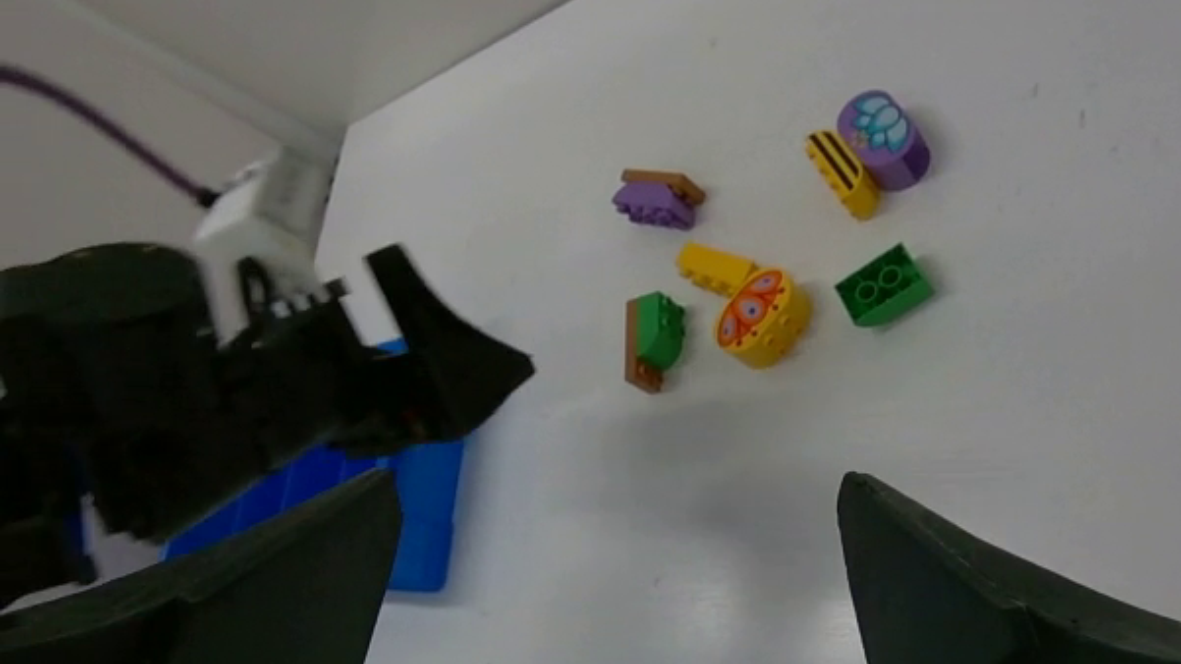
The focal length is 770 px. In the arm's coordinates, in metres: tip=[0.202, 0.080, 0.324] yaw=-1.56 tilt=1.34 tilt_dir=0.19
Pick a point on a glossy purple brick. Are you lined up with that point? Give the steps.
Glossy purple brick: at (875, 126)
Going straight down, the gripper lands at: (1016, 633)
Gap right in the picture ≈ -0.023 m
Gap up in the picture ≈ 0.302 m
Picture right, in the arm's axes = (cos(yaw), sin(yaw)) = (cos(-1.56), sin(-1.56)) = (0.011, -1.000)
Picture up, in the arm's axes = (-sin(yaw), cos(yaw)) = (1.000, 0.011)
Move = gap right × picture right + gap up × picture up = -0.023 × (0.011, -1.000) + 0.302 × (1.000, 0.011) = (0.302, 0.026) m
Target = tip + move = (0.202, 0.080) + (0.302, 0.026) = (0.504, 0.106) m
Length of the move = √(0.302² + 0.026²) = 0.303 m
Lined up (within 0.02 m)? 0.303 ≥ 0.02, so no
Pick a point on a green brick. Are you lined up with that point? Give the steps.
Green brick: at (885, 289)
Going straight down, the gripper lands at: (1016, 633)
Gap right in the picture ≈ -0.037 m
Gap up in the picture ≈ 0.198 m
Picture right, in the arm's axes = (cos(yaw), sin(yaw)) = (cos(-1.56), sin(-1.56)) = (0.011, -1.000)
Picture up, in the arm's axes = (-sin(yaw), cos(yaw)) = (1.000, 0.011)
Move = gap right × picture right + gap up × picture up = -0.037 × (0.011, -1.000) + 0.198 × (1.000, 0.011) = (0.198, 0.039) m
Target = tip + move = (0.202, 0.080) + (0.198, 0.039) = (0.400, 0.119) m
Length of the move = √(0.198² + 0.039²) = 0.202 m
Lined up (within 0.02 m)? 0.202 ≥ 0.02, so no
